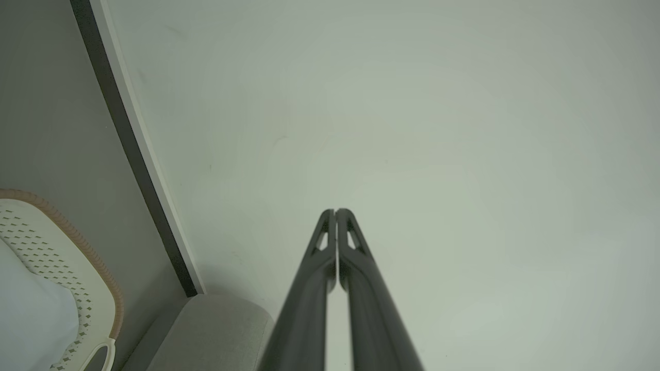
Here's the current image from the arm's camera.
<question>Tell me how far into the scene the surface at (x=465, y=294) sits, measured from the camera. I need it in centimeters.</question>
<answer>about 80.0cm</answer>
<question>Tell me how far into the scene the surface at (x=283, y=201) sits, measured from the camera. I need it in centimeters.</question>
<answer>about 64.6cm</answer>
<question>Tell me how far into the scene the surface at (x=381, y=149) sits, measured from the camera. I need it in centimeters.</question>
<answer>about 56.9cm</answer>
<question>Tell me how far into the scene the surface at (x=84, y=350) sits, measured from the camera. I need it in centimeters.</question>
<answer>about 36.7cm</answer>
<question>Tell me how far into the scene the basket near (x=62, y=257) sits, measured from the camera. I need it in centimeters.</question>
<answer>about 34.6cm</answer>
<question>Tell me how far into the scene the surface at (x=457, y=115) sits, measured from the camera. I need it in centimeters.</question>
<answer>about 52.6cm</answer>
